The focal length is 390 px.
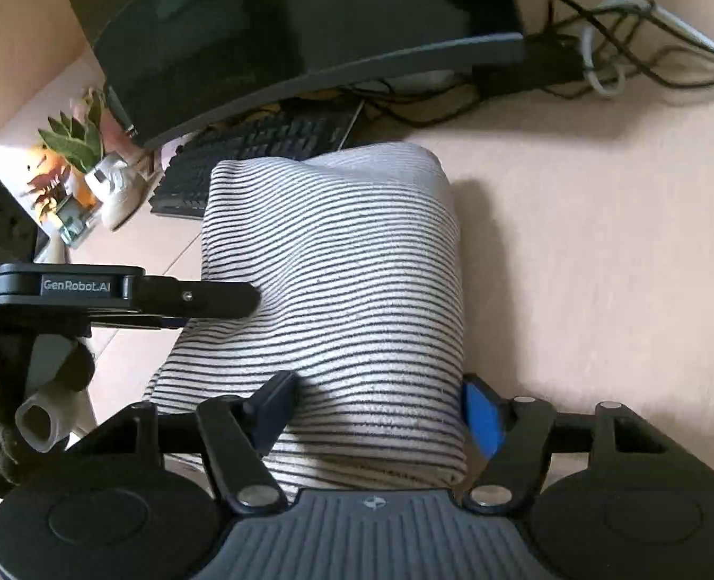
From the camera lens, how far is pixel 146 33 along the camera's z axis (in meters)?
0.375

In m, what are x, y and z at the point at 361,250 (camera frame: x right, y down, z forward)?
(0.002, -0.017, 0.170)

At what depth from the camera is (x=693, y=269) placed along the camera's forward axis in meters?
0.147

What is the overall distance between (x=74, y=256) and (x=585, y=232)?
1.100 m

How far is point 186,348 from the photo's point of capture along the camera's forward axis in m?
0.176

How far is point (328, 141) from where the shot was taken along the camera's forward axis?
0.324 m

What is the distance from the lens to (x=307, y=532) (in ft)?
0.163

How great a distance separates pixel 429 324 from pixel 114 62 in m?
0.679

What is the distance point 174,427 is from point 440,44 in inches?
8.95

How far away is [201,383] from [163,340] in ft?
0.699

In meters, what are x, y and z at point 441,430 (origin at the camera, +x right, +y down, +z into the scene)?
(0.027, 0.045, 0.120)

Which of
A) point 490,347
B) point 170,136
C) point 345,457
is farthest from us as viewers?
point 170,136

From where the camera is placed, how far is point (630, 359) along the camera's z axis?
0.465ft

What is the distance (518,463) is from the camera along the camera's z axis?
6.4 centimetres

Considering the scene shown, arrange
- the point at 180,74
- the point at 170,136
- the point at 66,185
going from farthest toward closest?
the point at 66,185
the point at 170,136
the point at 180,74

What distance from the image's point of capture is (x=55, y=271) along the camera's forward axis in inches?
5.29

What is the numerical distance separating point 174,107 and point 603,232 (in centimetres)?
54.1

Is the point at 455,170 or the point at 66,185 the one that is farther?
the point at 66,185

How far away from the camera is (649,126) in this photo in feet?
0.720

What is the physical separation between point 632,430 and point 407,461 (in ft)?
0.225

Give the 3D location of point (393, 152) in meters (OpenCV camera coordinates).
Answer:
(0.021, -0.083, 0.228)

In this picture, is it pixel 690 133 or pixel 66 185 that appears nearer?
pixel 690 133

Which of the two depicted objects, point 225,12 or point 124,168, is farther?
point 124,168
